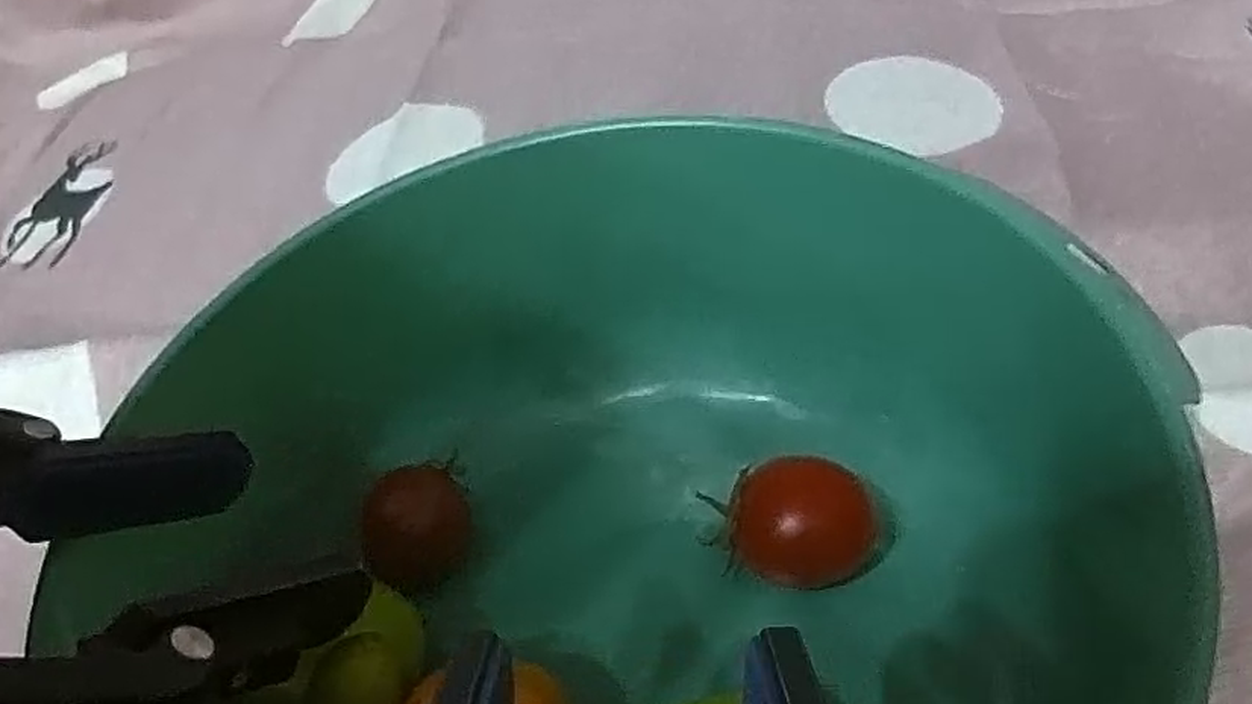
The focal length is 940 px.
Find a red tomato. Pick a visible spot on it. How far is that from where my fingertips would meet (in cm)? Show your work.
Where the fingertips would meet: at (640, 672), depth: about 12.9 cm
Red tomato: at (804, 519), depth: about 19.8 cm
Forward = object depth - fingertip depth = 19.8 - 12.9 = 6.9 cm
Right of the fingertips: about 3.6 cm
Down from the fingertips: about -1.4 cm
Distance = sqrt(forward^2 + right^2 + down^2) = sqrt(6.9^2 + 3.6^2 + (-1.4)^2) = 7.9 cm
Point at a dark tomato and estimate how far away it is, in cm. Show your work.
Pixel: (414, 524)
Edge pixels: (406, 465), (427, 593)
Apparent span = sqrt((427 - 406)^2 + (593 - 465)^2) = 130 px
Actual span: about 3.1 cm
Distance from the camera = focal length * actual span / apparent span = 940 * 3.1 / 130 = 22.4 cm
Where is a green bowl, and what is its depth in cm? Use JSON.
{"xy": [1096, 349], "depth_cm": 15.2}
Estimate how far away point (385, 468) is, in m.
0.235
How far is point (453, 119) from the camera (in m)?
0.373
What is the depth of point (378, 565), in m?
0.221
